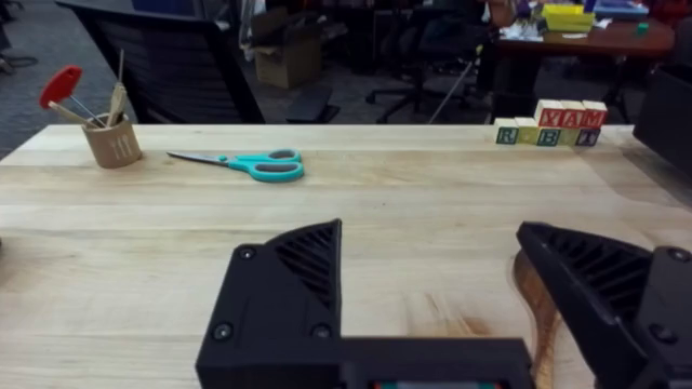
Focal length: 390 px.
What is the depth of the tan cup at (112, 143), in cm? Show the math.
Real size ≈ 5.6 cm
Opposite edges: (107, 127), (120, 166)
Apparent size = √((120 - 107)² + (166 - 127)²) = 41 px
Depth = focal length × real size / apparent size = 390 × 5.6 / 41 = 53.3 cm
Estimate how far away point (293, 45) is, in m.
2.936
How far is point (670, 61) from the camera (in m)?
1.307
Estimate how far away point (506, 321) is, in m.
0.346
